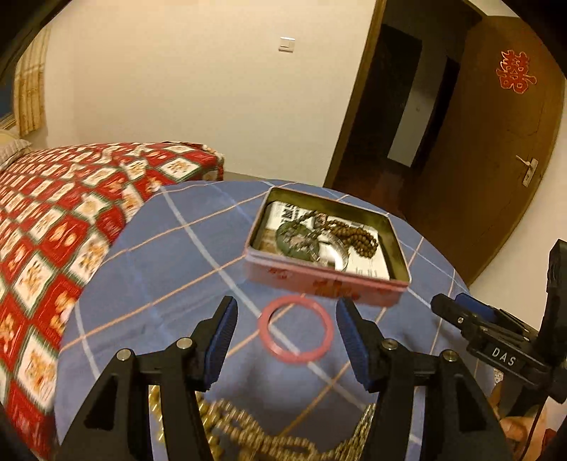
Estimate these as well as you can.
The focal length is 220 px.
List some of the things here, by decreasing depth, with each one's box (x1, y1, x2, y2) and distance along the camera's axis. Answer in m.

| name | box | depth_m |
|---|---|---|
| green bangle | [276, 222, 320, 261] | 0.290 |
| pink metal tin box | [244, 187, 410, 307] | 0.225 |

